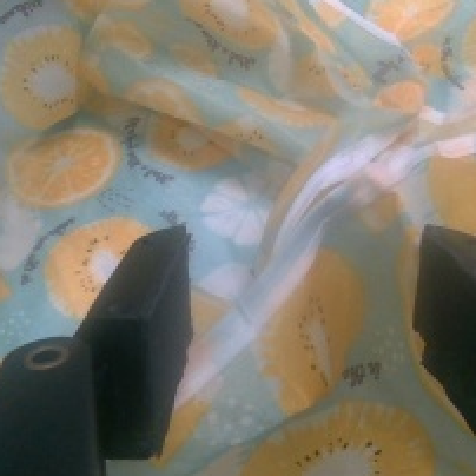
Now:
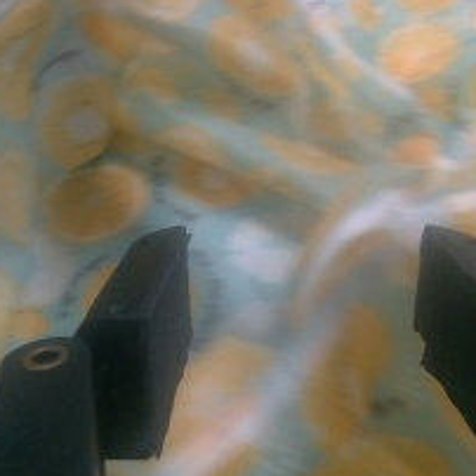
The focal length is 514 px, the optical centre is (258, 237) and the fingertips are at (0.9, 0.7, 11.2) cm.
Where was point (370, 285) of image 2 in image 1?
[345, 237]
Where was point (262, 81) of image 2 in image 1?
[240, 33]
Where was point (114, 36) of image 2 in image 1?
out of view
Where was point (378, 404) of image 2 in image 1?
[350, 368]
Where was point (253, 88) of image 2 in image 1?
[231, 41]
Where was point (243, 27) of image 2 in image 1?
out of view
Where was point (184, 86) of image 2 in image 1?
[159, 40]
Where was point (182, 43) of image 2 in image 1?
out of view
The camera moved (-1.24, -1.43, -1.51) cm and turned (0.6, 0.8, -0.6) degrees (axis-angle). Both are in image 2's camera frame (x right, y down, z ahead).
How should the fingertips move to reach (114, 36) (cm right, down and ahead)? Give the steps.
In image 1: out of view, so can't triangulate
Depth by eye ≈ 22.3 cm
Right of the camera = (x - centre x) × depth / focal length = (114 - 258) × 22.3 / 514 = -6.2 cm
Down from the camera = (y - centre y) × depth / focal length = (36 - 237) × 22.3 / 514 = -8.7 cm
From the fingertips = (right, down, depth) - fingertips = (-6.2, -8.7, 22.3) - (0.9, 0.7, 11.2) = (-7.1, -9.4, 11.1) cm
Between the fingers? no
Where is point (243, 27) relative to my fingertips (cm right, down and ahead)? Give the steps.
In image 1: out of view, so can't triangulate
Depth by eye ≈ 22.8 cm
Right of the camera = (x - centre x) × depth / focal length = (243 - 258) × 22.8 / 514 = -0.7 cm
Down from the camera = (y - centre y) × depth / focal length = (27 - 237) × 22.8 / 514 = -9.3 cm
From the fingertips = (right, down, depth) - fingertips = (-0.7, -9.3, 22.8) - (0.9, 0.7, 11.2) = (-1.6, -10.0, 11.6) cm
Between the fingers? no
